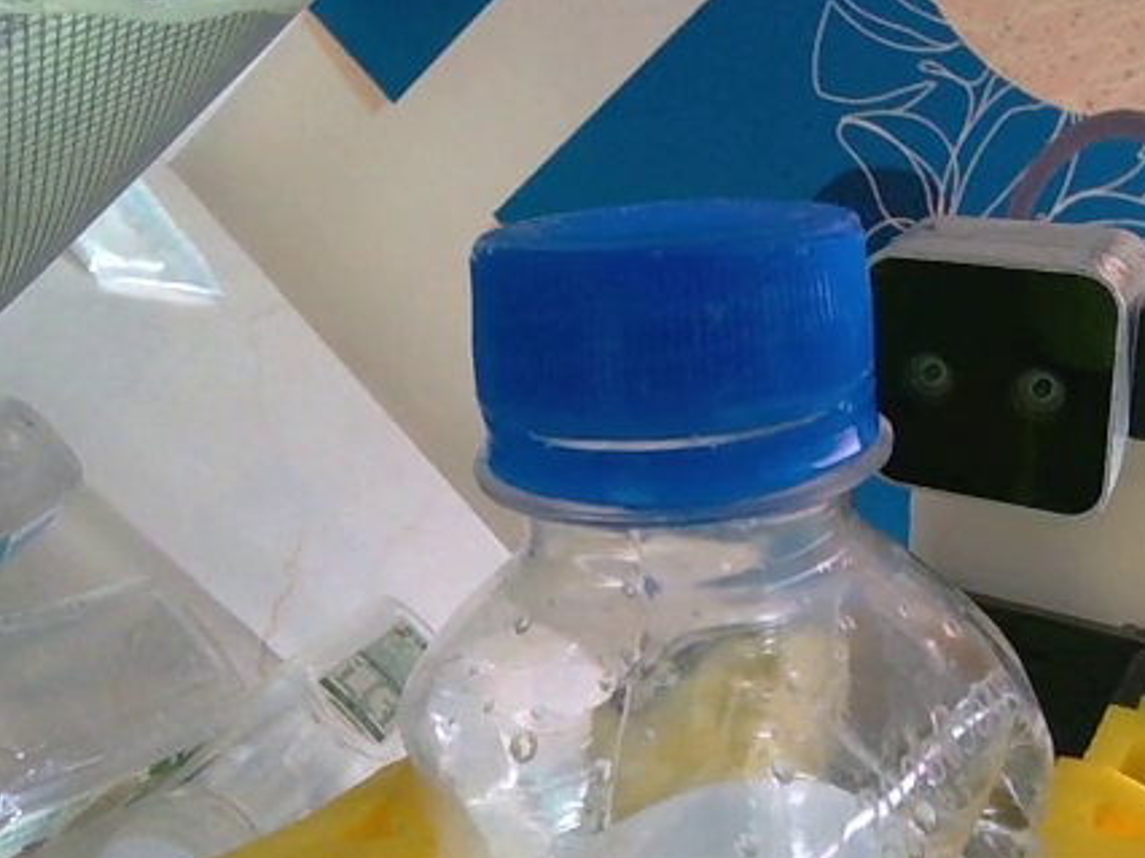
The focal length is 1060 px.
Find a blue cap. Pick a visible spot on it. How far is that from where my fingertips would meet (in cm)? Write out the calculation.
Where the fingertips would meet: pixel (750, 835), depth ≈ 9.4 cm
Blue cap: pixel (673, 351), depth ≈ 6.8 cm
Ahead = object depth − fingertip depth = 6.8 − 9.4 = -2.6 cm
Right of the fingertips ≈ -0.5 cm
Down from the fingertips ≈ -4.1 cm
Total distance = √(ahead² + right² + down²) = √((-2.6)² + (-0.5)² + (-4.1)²) = 4.9 cm
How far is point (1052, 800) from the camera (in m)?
0.084
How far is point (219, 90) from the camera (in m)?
0.307
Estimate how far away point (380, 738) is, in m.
0.363
